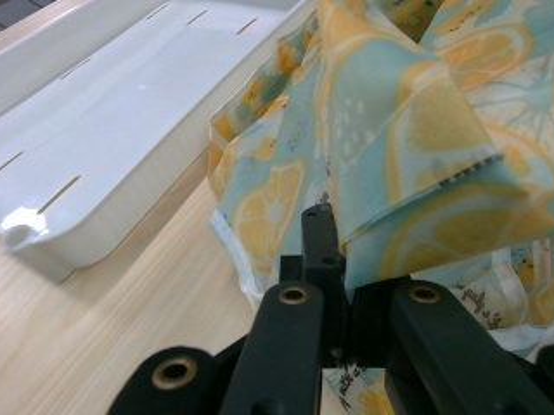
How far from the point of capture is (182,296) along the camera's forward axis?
0.198 metres

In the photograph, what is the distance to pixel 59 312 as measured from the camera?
0.201 meters

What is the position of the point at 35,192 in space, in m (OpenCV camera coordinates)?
(-0.157, -0.010, 0.255)

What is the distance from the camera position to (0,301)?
8.24 inches

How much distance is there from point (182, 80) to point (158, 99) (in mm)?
29

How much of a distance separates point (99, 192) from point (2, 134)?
0.396 ft

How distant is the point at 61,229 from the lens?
7.43 inches

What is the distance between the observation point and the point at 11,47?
1.048 ft

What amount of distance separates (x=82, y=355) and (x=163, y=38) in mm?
303

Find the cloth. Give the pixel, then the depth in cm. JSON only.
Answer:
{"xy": [421, 163], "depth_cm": 6.5}

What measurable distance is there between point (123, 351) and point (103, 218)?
2.72 inches

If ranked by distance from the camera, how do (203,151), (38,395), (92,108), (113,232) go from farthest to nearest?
1. (92,108)
2. (203,151)
3. (113,232)
4. (38,395)

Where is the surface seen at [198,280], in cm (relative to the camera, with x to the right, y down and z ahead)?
(-4.1, 3.9, 20.2)

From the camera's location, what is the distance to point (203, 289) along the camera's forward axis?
0.653 feet

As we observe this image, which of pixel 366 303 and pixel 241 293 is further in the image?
pixel 241 293

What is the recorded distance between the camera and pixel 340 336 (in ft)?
0.264

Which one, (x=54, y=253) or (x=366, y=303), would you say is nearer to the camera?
(x=366, y=303)

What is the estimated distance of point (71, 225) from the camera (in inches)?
7.48
